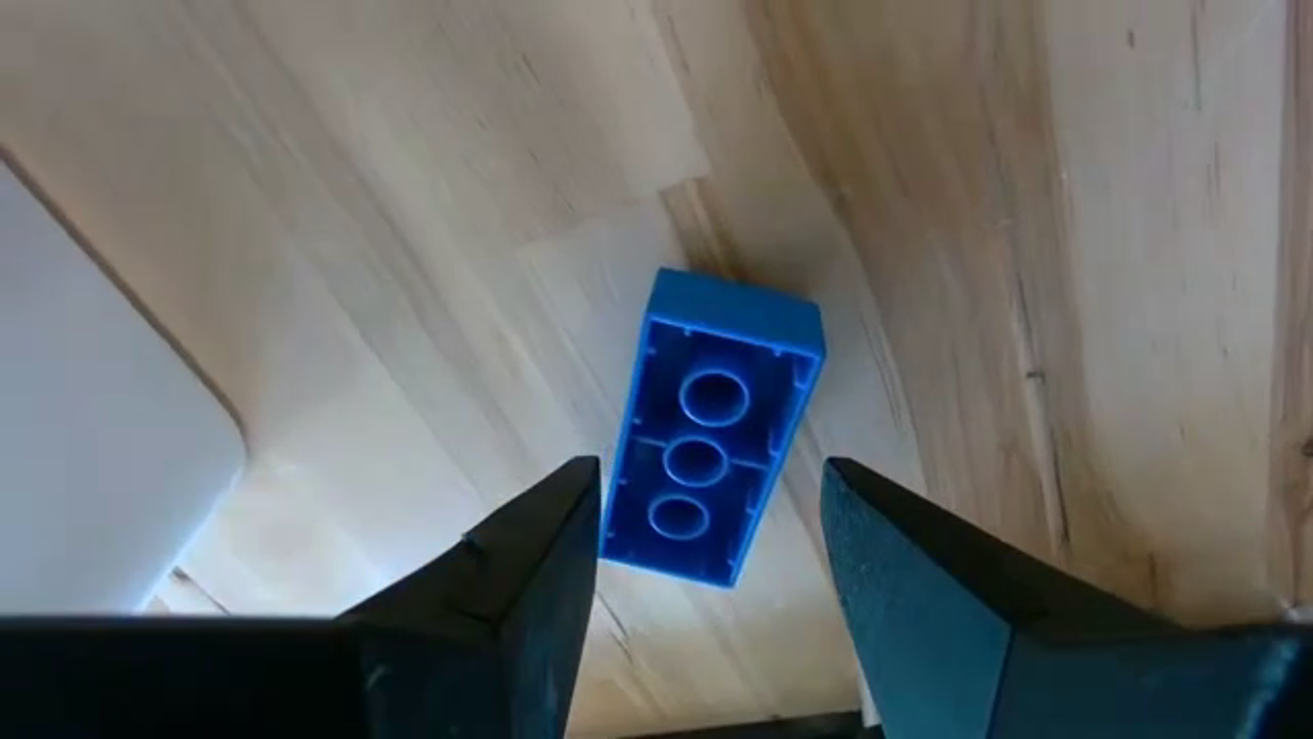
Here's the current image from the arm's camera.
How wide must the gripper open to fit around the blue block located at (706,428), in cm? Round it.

about 3 cm

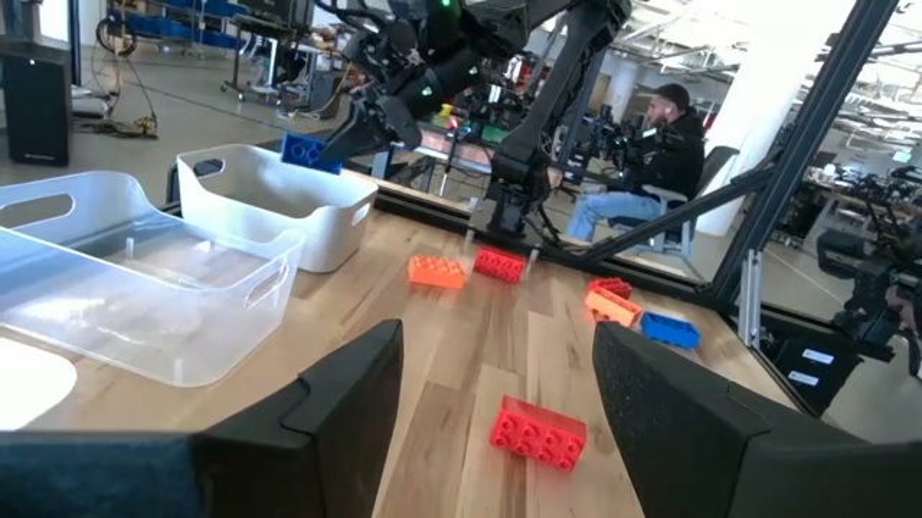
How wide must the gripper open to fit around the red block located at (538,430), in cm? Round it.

about 4 cm

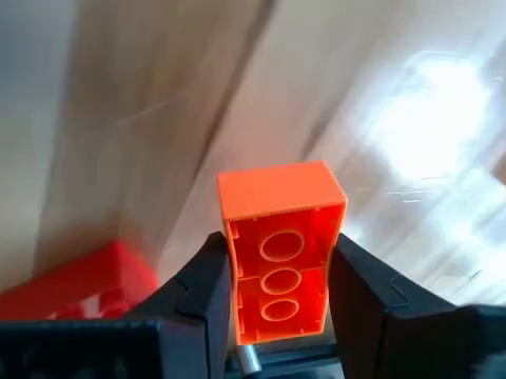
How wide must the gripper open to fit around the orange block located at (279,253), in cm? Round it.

about 3 cm

